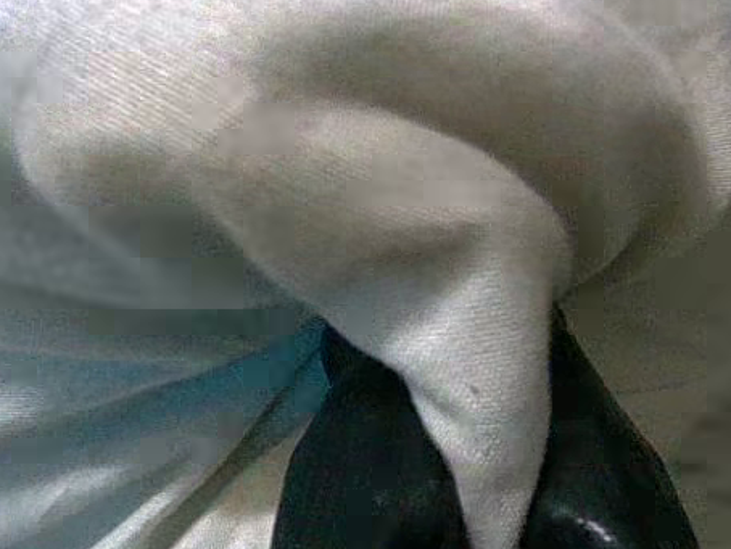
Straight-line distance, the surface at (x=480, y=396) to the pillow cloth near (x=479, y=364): 0.003m.
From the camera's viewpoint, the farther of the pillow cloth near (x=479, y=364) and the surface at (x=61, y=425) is the surface at (x=61, y=425).
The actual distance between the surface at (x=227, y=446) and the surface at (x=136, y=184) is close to 0.053m.
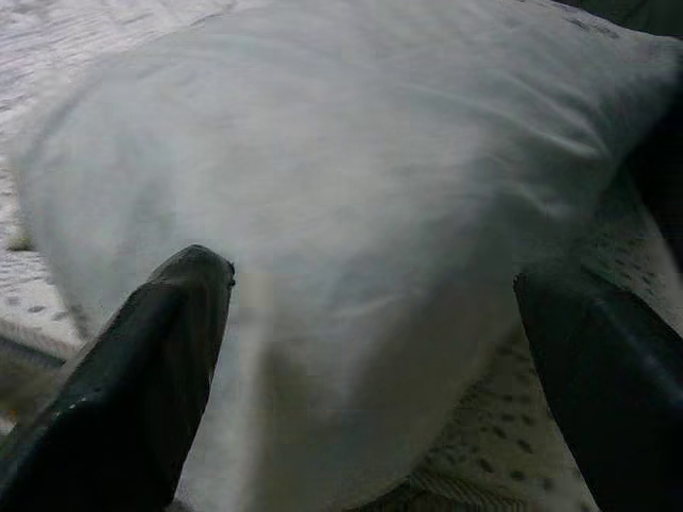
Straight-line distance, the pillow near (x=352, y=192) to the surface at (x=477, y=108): 0.092m.
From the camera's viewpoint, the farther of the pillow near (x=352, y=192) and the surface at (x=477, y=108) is the surface at (x=477, y=108).
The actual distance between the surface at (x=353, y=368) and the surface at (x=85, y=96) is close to 0.213m.
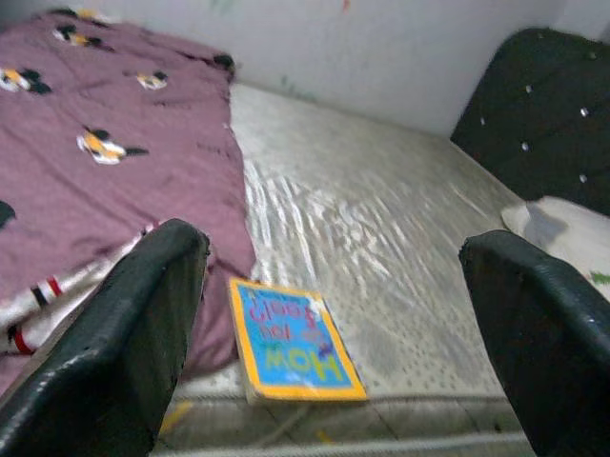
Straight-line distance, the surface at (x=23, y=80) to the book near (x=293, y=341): 0.860m.
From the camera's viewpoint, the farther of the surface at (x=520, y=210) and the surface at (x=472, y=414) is the surface at (x=520, y=210).
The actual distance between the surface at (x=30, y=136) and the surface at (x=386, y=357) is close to 0.726m.
